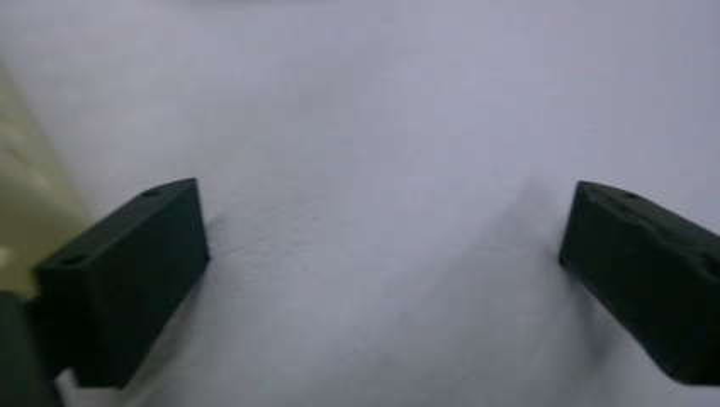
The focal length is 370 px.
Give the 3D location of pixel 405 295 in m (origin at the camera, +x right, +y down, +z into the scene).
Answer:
(0.011, 0.023, 0.092)

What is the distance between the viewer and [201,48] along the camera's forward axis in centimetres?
12.4

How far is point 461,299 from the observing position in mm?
92

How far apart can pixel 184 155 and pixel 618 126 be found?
134mm

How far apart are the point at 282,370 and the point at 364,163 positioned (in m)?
0.058

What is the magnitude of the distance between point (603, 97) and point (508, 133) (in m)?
0.038

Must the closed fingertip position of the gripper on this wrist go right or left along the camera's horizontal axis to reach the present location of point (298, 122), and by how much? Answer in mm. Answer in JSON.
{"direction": "left", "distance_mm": 29}

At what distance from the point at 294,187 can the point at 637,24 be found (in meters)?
0.139

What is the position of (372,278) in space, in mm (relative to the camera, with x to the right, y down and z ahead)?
(3, 19, 94)

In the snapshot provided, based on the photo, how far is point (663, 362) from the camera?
0.061 meters

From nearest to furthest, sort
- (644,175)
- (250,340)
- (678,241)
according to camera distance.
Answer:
(678,241), (250,340), (644,175)

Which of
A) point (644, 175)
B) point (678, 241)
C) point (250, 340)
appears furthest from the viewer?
point (644, 175)

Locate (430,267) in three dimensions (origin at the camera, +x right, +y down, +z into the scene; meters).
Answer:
(0.018, 0.016, 0.095)

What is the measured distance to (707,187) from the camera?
108mm

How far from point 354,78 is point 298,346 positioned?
0.083 meters

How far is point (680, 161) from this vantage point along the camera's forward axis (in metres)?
0.111

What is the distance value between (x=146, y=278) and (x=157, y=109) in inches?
2.69

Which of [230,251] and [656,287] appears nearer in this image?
[656,287]

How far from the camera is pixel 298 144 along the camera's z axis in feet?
0.359

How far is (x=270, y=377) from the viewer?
0.083 m

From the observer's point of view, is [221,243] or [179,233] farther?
[221,243]

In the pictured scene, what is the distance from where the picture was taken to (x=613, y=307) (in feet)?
0.235

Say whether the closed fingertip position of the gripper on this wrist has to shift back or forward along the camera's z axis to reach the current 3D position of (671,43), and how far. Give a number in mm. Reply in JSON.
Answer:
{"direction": "forward", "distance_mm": 20}

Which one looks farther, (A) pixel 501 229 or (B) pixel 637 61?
(B) pixel 637 61

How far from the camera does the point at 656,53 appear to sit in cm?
12.9

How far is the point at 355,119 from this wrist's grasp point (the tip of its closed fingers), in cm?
3.0

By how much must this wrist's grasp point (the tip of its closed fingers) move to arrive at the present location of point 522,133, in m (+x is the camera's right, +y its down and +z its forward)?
(0.040, -0.024, 0.002)
